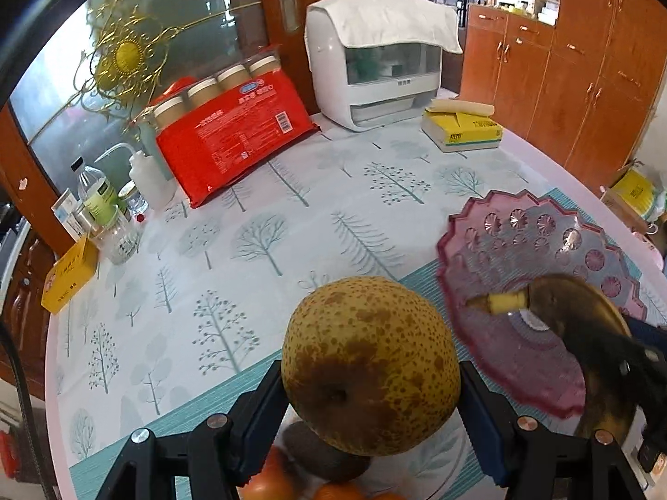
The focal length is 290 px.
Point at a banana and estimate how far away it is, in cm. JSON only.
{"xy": [569, 311], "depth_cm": 10.7}
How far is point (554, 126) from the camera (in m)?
1.317
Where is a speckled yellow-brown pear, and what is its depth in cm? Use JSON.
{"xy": [370, 367], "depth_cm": 8.0}
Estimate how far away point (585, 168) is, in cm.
128.9
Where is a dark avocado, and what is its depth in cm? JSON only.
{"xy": [324, 460], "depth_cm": 19.1}
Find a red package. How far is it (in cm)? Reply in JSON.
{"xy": [231, 132], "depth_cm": 38.8}
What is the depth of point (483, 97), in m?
1.658
